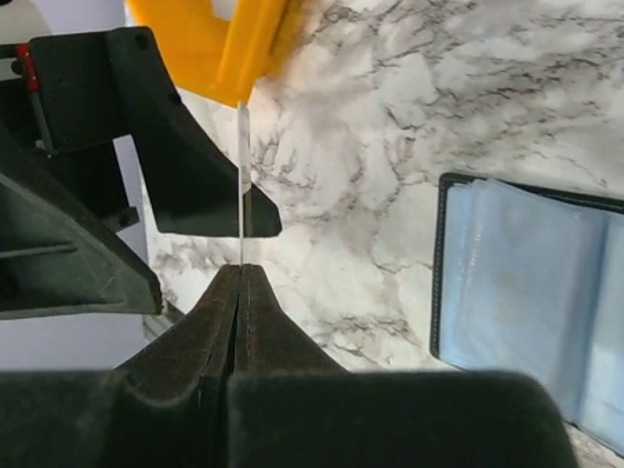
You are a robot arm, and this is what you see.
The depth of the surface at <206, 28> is 44.3 cm.
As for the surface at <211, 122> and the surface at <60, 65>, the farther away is the surface at <211, 122>.
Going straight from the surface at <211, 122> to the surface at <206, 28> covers 10.5 cm.
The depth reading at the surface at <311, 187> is 39.9 cm.
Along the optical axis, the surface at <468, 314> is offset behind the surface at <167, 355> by 19.8 cm.
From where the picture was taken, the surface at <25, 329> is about 76.5 cm away.
